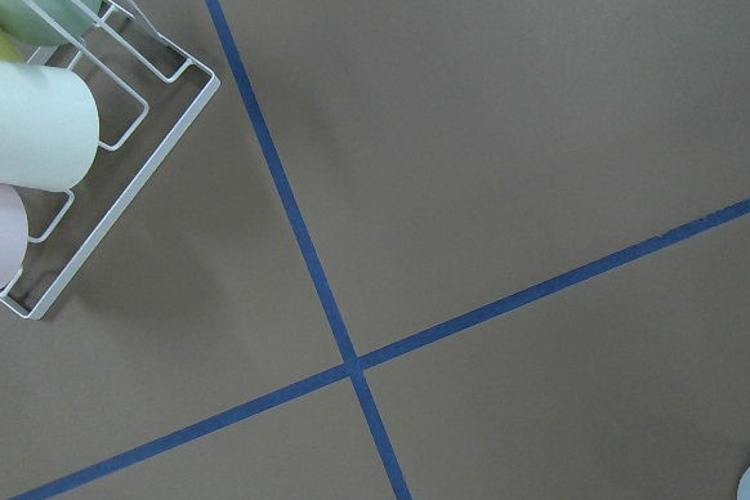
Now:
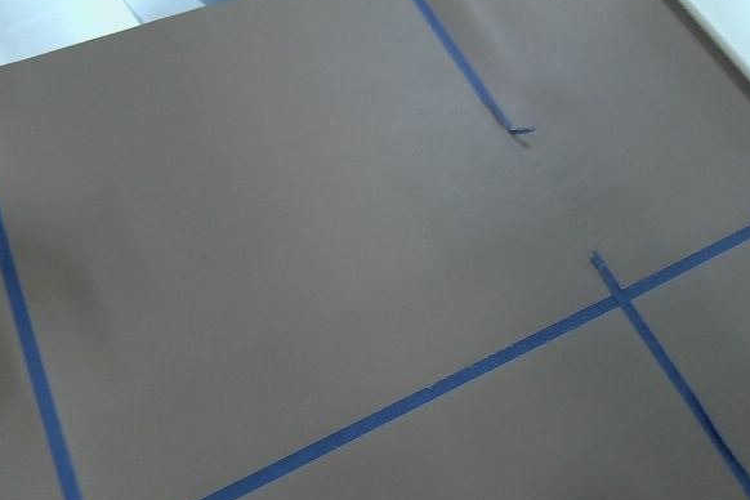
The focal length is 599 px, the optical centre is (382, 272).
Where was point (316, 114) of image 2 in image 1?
out of view
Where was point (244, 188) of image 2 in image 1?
[471, 18]
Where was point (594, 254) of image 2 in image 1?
out of view
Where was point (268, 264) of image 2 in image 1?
[498, 102]
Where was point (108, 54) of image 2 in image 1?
out of view
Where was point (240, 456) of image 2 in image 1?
[477, 287]
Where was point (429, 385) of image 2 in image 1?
[663, 230]
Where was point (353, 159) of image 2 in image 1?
out of view
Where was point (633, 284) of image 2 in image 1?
out of view
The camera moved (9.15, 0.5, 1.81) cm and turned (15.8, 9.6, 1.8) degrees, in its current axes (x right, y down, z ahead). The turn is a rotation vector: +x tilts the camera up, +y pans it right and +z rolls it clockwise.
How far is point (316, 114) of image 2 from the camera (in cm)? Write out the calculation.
Same point in image 1: out of view, so can't triangulate
Estimated depth ≈ 50.4 cm
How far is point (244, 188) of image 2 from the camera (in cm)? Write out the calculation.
Same point in image 1: (471, 18)
Lens distortion: small
Without the rotation = (471, 18) rotated by (-15.8, -9.6, -1.8) degrees = (362, 197)
Parallax in x = 362 − 244 = 118 px
Pixels from centre = 362 − 382 = -20 px
Depth = (focal length × move right − pixels from centre × move ahead) ÷ parallax = (599 × 9.15 − (-20) × 1.81) ÷ 118 = (5480.85 − (-36.2)) ÷ 118 = 5517.05 ÷ 118 = 46.8 cm
